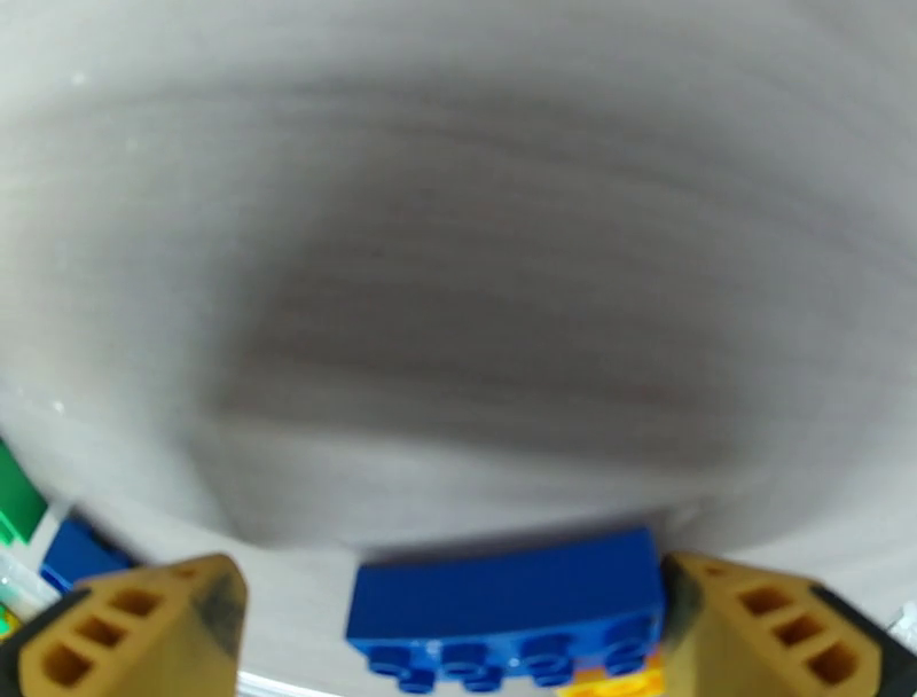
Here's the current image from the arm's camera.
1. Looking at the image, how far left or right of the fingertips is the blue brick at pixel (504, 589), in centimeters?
Should be 0.7 cm right.
